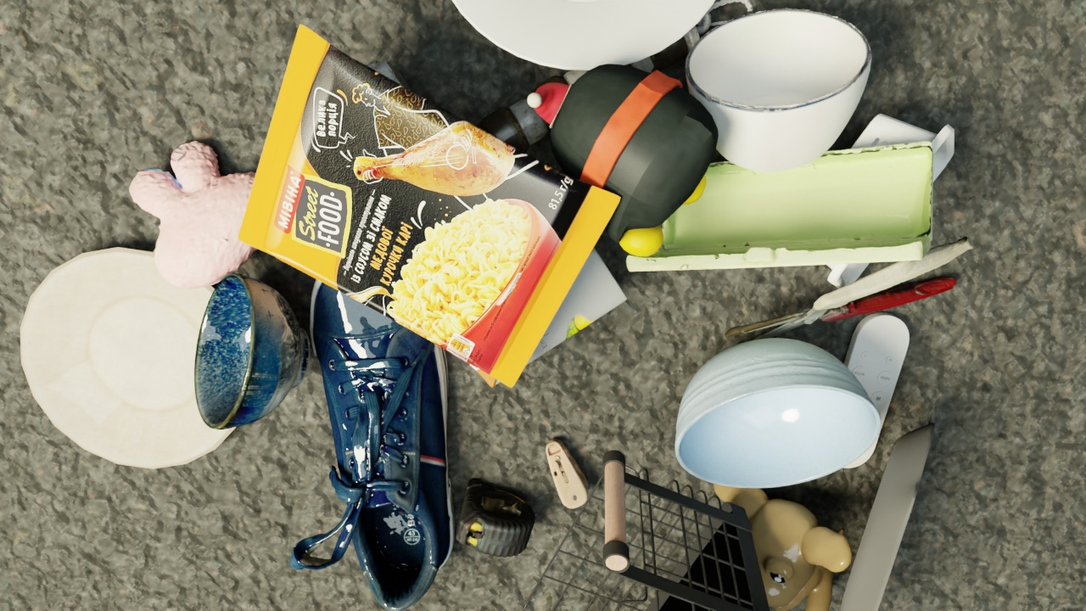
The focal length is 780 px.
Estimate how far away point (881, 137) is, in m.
0.548
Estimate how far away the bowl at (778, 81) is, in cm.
52.8
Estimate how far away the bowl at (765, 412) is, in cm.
60.6
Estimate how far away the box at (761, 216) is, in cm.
53.5
